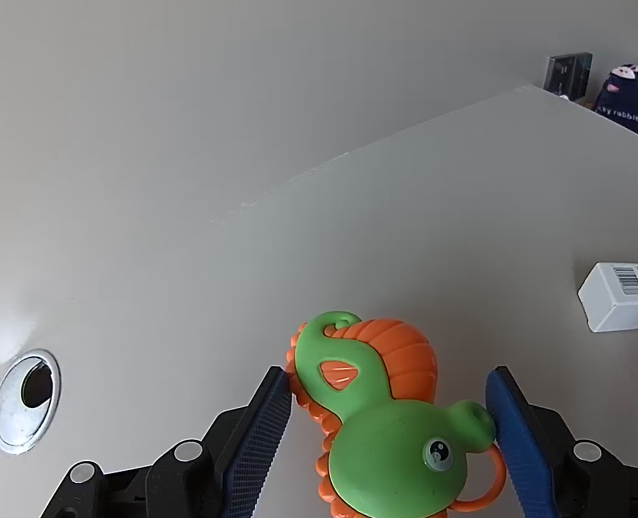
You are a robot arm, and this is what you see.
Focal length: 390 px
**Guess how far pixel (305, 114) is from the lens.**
9.6 in

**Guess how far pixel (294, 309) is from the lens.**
7.3 in

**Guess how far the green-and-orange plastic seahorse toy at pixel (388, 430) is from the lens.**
3.5 in

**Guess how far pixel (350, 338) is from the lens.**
4.5 in

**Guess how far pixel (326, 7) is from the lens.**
8.0 in

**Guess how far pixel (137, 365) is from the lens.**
6.7 in

